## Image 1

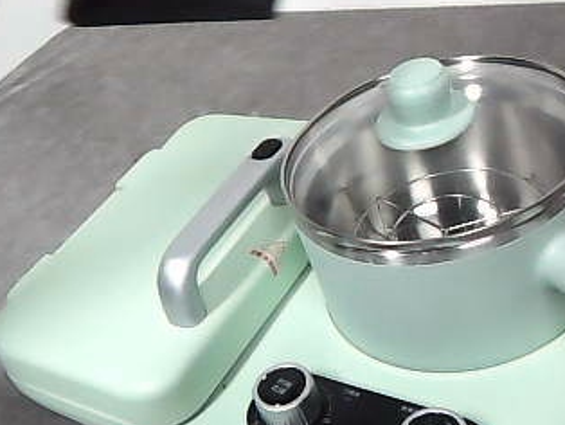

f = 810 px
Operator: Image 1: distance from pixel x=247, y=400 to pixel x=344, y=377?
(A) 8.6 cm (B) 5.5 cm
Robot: (B)
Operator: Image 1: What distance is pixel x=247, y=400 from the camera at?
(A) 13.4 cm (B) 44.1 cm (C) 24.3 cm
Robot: (B)
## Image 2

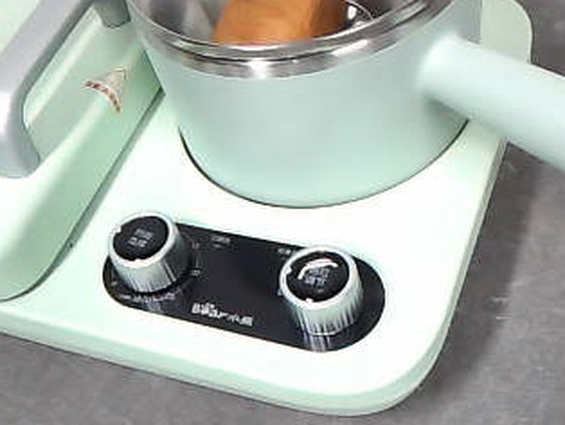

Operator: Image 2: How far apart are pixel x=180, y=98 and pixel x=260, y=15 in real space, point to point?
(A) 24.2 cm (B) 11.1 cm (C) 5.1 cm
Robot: (C)
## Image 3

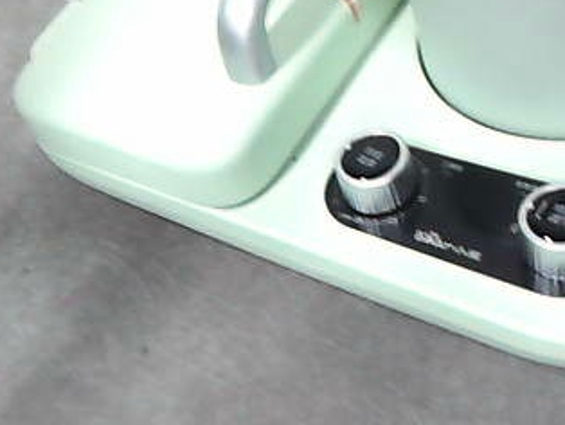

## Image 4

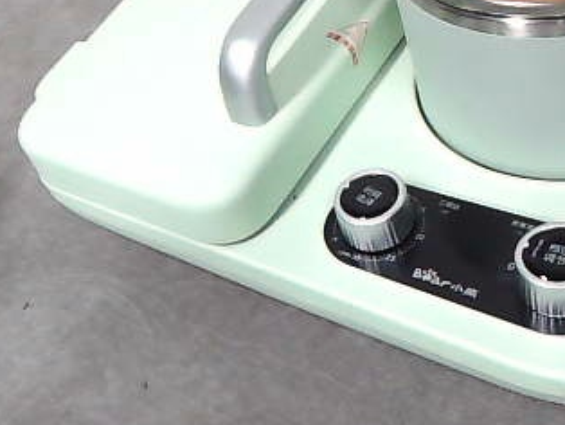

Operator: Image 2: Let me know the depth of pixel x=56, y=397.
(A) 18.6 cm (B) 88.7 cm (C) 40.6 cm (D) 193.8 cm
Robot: (C)
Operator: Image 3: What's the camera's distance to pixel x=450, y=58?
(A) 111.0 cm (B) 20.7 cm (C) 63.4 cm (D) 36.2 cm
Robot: (D)
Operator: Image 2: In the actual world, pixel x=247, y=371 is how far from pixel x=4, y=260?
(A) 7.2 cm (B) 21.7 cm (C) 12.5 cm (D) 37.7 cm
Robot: (C)
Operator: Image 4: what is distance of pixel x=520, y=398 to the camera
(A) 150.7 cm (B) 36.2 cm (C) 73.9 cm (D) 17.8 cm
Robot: (B)
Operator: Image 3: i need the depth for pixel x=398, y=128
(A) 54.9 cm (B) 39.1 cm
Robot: (B)
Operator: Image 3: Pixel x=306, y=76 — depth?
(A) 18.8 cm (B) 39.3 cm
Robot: (B)
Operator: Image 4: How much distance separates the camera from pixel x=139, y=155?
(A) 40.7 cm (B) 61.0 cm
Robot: (A)
